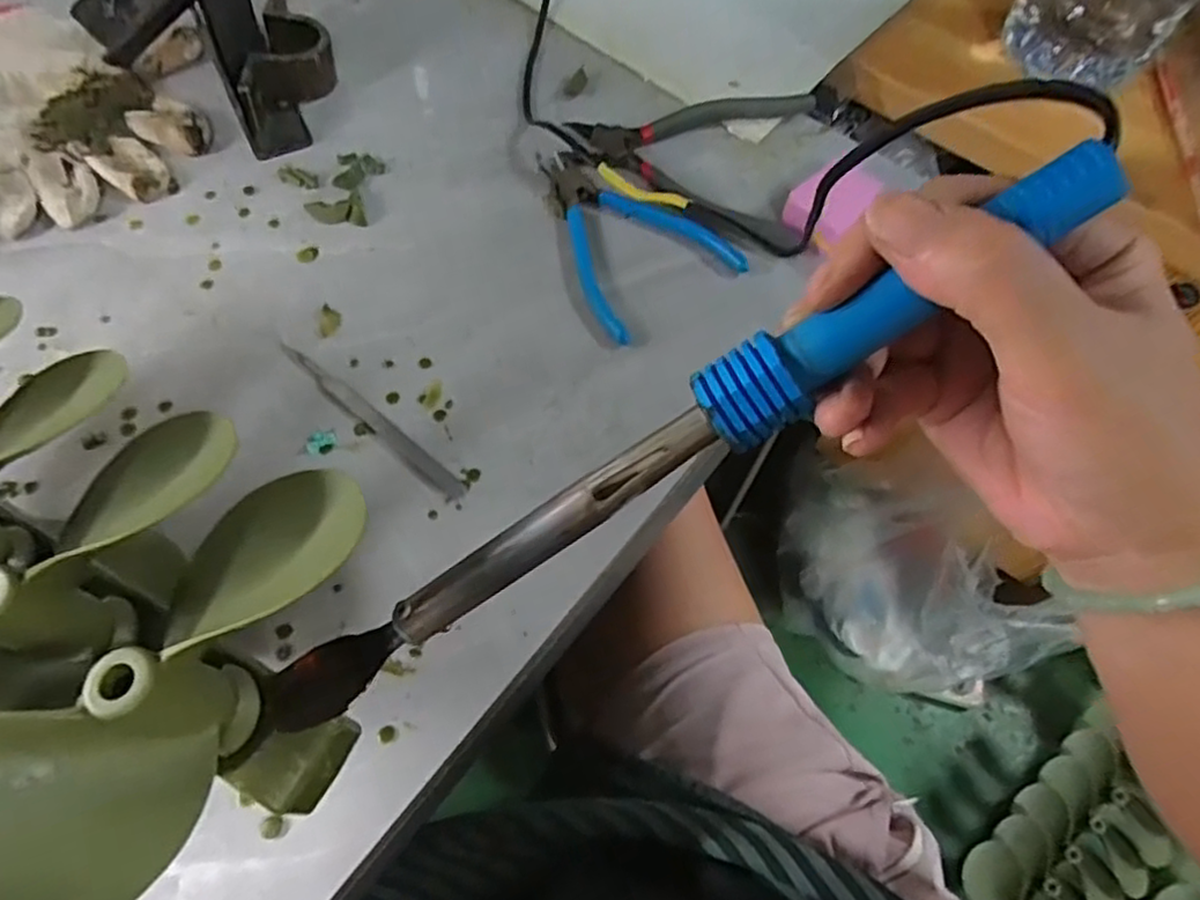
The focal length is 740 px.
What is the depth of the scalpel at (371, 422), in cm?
40.1
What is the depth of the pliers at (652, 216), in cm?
46.9
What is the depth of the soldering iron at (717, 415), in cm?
21.3
